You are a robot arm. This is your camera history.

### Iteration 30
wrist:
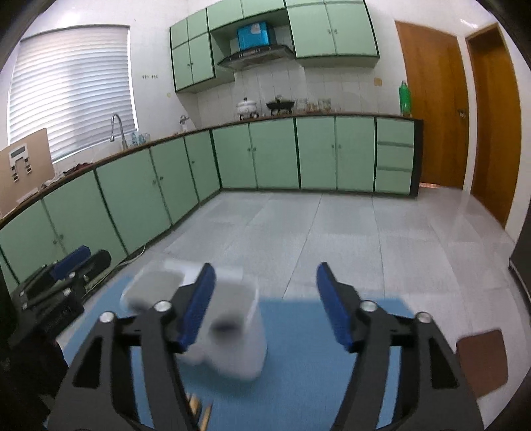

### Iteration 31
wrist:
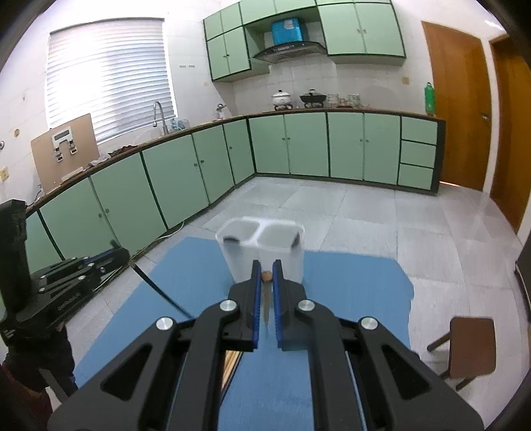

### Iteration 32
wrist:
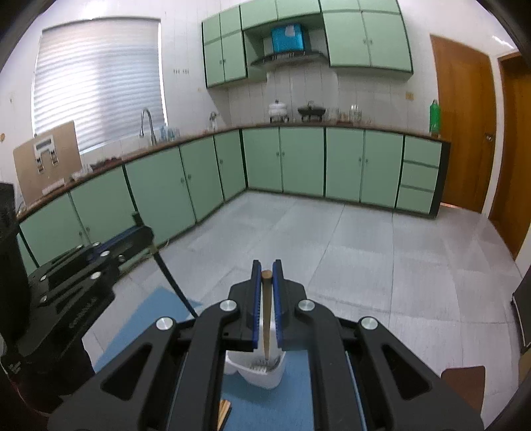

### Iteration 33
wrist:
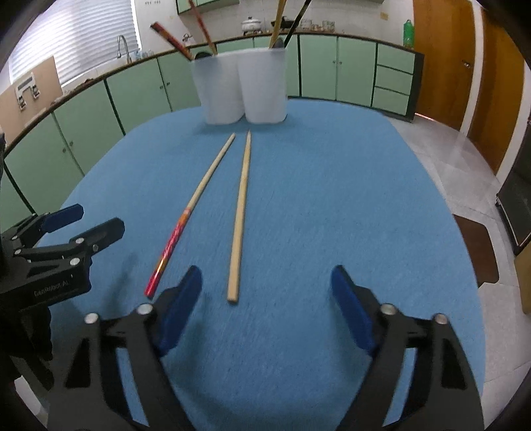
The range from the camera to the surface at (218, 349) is 0.10 m.
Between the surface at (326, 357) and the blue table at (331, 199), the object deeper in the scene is the blue table at (331, 199).
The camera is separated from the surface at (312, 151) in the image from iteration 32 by 1.86 m.
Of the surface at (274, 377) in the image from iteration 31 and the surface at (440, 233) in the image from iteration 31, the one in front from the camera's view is the surface at (274, 377) in the image from iteration 31.
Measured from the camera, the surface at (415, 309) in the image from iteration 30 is 0.69 m away.
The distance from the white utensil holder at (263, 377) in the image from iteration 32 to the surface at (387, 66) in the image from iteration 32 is 2.08 m.
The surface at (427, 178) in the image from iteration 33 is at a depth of 0.19 m.
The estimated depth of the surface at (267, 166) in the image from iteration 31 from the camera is 2.43 m.
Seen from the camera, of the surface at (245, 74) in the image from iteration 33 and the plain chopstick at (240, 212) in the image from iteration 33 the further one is the surface at (245, 74) in the image from iteration 33.
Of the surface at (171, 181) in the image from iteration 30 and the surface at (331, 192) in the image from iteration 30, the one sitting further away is the surface at (331, 192) in the image from iteration 30.
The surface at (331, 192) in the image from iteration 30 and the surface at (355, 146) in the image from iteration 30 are 0.53 m apart.
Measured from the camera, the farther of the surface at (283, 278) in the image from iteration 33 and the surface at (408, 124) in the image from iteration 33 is the surface at (408, 124) in the image from iteration 33.
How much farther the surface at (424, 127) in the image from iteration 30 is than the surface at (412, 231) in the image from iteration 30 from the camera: 0.40 m.
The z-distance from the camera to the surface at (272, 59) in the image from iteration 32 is 1.62 m.
